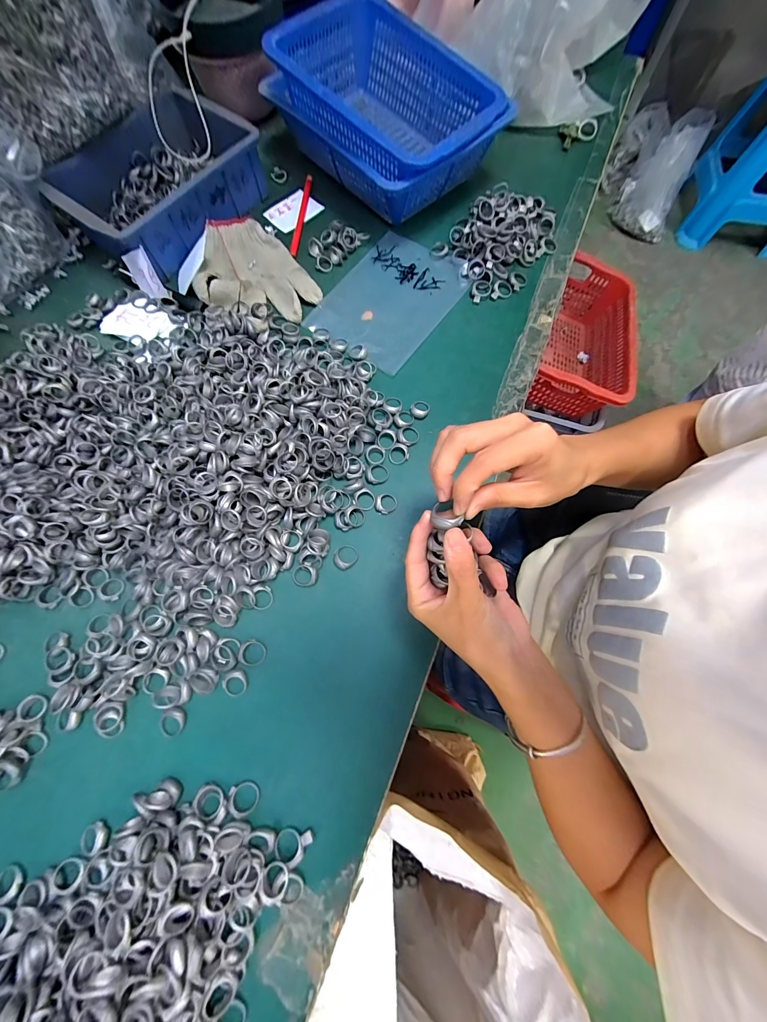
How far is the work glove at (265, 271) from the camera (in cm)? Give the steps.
Edge pixels: (198, 271), (322, 297)
Actual size across the line of sight ≈ 16.9 cm
Size in pixels = √((322 − 198)² + (297 − 271)²) = 127 px
Focal length ≈ 340 px
Distance = focal length × actual size ÷ size in pixels = 340 × 16.9 ÷ 127 = 45.2 cm
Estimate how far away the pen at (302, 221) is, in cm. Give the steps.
Edge pixels: (310, 174), (292, 257)
Actual size across the line of sight ≈ 12.5 cm
Size in pixels = √((310 − 292)² + (257 − 174)²) = 85 px
Distance = focal length × actual size ÷ size in pixels = 340 × 12.5 ÷ 85 = 50.0 cm
